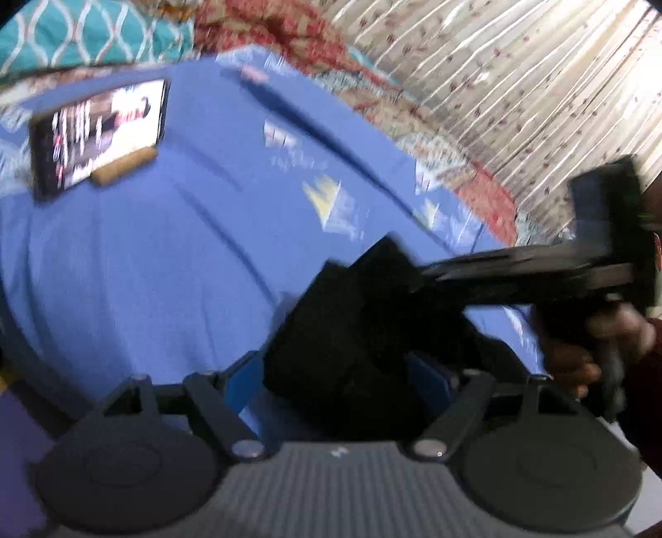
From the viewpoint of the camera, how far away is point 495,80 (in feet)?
3.308

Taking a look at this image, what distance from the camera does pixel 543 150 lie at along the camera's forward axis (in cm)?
114.1

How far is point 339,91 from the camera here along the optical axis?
0.645 metres

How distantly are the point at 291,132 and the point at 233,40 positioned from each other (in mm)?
355

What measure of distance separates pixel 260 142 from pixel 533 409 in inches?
17.42

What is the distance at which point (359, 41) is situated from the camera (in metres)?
1.028

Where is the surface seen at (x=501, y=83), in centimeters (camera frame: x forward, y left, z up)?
(101.1, -72.7, 89.8)

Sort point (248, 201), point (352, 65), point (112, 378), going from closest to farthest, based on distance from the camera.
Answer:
point (112, 378)
point (248, 201)
point (352, 65)

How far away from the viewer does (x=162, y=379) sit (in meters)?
0.140

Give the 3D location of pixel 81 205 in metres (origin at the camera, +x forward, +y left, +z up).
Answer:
(0.169, 0.198, 0.061)

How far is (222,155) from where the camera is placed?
0.314 m

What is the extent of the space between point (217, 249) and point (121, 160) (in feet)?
0.442

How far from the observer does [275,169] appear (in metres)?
0.368

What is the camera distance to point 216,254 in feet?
0.722

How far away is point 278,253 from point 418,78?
126.6 cm

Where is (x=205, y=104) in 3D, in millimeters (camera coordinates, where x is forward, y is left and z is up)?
(379, 204, 277)

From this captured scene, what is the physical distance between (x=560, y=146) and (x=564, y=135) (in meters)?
0.062

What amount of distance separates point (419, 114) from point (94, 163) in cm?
106.3

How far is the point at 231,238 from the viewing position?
239 mm

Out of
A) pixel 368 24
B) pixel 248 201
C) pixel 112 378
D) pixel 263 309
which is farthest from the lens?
pixel 368 24

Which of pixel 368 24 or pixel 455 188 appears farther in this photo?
pixel 368 24

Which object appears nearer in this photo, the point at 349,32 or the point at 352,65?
the point at 352,65

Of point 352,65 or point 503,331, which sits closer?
point 503,331
